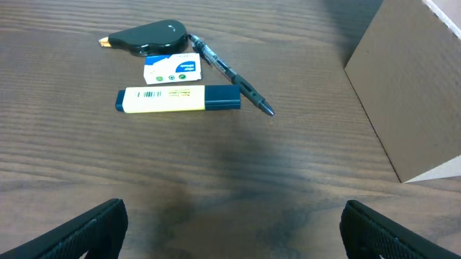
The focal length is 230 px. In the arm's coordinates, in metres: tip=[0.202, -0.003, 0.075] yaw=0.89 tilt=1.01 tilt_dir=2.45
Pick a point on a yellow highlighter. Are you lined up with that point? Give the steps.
Yellow highlighter: at (176, 98)
Spot straight below the gripper: (226, 239)
Offset right in the image ≈ -0.049 m
Offset up in the image ≈ 0.116 m
Image right, in the arm's axes = (cos(yaw), sin(yaw)) = (cos(0.89), sin(0.89)) = (0.629, 0.777)
Image up, in the arm's axes = (-sin(yaw), cos(yaw)) = (-0.777, 0.629)
Move = offset right × image right + offset up × image up = -0.049 × (0.629, 0.777) + 0.116 × (-0.777, 0.629) = (-0.121, 0.035) m
Target = tip + move = (0.202, -0.003) + (-0.121, 0.035) = (0.081, 0.032) m
Distance to move = √((-0.121)² + 0.035²) = 0.126 m
Lined up (within 0.02 m)? 0.126 ≥ 0.02, so no
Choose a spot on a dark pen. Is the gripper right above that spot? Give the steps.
Dark pen: at (230, 74)
Spot straight below the gripper: (226, 239)
Offset right in the image ≈ 0.000 m
Offset up in the image ≈ 0.156 m
Image right, in the arm's axes = (cos(yaw), sin(yaw)) = (cos(0.89), sin(0.89)) = (0.629, 0.777)
Image up, in the arm's axes = (-sin(yaw), cos(yaw)) = (-0.777, 0.629)
Move = offset right × image right + offset up × image up = 0.000 × (0.629, 0.777) + 0.156 × (-0.777, 0.629) = (-0.121, 0.098) m
Target = tip + move = (0.202, -0.003) + (-0.121, 0.098) = (0.081, 0.095) m
Distance to move = √((-0.121)² + 0.098²) = 0.156 m
Lined up (within 0.02 m)? 0.156 ≥ 0.02, so no
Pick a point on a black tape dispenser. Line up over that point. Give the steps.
Black tape dispenser: at (150, 37)
Spot straight below the gripper: (226, 239)
Offset right in the image ≈ -0.089 m
Offset up in the image ≈ 0.197 m
Image right, in the arm's axes = (cos(yaw), sin(yaw)) = (cos(0.89), sin(0.89)) = (0.629, 0.777)
Image up, in the arm's axes = (-sin(yaw), cos(yaw)) = (-0.777, 0.629)
Move = offset right × image right + offset up × image up = -0.089 × (0.629, 0.777) + 0.197 × (-0.777, 0.629) = (-0.209, 0.055) m
Target = tip + move = (0.202, -0.003) + (-0.209, 0.055) = (-0.007, 0.052) m
Distance to move = √((-0.209)² + 0.055²) = 0.216 m
Already lined up (within 0.02 m)? 0.216 ≥ 0.02, so no
